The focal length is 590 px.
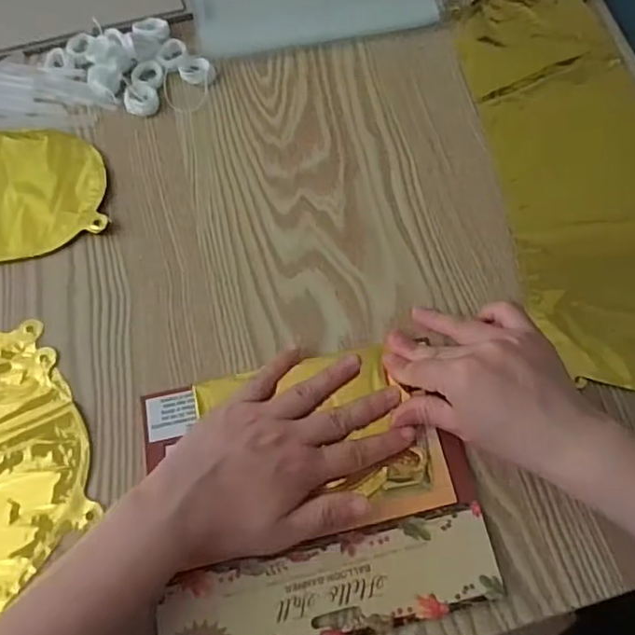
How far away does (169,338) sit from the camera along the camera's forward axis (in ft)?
1.336

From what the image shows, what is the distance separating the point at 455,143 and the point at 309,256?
6.15 inches

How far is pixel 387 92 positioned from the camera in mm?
482

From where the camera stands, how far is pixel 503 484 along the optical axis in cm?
36.2

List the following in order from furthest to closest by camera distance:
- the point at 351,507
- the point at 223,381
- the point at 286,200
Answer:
1. the point at 286,200
2. the point at 223,381
3. the point at 351,507

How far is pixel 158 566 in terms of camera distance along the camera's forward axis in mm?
308

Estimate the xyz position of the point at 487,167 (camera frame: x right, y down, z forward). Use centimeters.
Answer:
(13.5, -11.9, 44.9)

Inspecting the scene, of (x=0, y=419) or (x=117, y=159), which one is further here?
(x=117, y=159)

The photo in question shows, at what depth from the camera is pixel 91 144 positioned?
0.466 metres

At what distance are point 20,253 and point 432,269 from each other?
29.3cm

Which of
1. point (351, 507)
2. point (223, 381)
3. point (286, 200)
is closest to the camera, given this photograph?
point (351, 507)

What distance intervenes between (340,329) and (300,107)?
19.8 centimetres

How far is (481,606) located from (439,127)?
0.349 meters

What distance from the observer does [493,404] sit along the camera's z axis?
314 millimetres

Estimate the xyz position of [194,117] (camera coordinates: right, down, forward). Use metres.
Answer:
(-0.098, -0.162, 0.477)

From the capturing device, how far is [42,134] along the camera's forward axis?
474 mm

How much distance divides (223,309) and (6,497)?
170 millimetres

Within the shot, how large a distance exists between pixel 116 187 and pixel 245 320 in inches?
5.76

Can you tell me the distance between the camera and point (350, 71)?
1.612ft

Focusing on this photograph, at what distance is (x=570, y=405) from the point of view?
31.4 cm

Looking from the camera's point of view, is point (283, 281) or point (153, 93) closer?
point (283, 281)

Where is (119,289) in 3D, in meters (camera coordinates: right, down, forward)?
(-0.136, -0.020, 0.422)

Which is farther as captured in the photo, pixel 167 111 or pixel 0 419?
pixel 167 111
